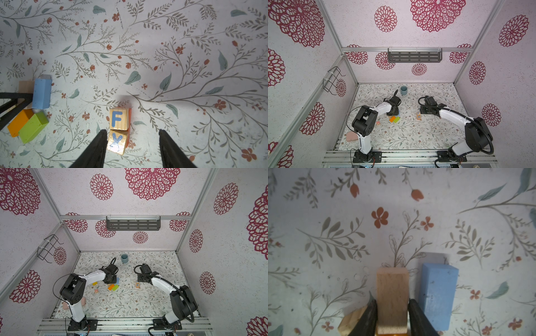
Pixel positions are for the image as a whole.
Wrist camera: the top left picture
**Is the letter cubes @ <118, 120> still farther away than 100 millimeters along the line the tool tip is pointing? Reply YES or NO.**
NO.

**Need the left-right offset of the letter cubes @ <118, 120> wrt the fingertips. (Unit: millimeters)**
Left 22 millimeters.

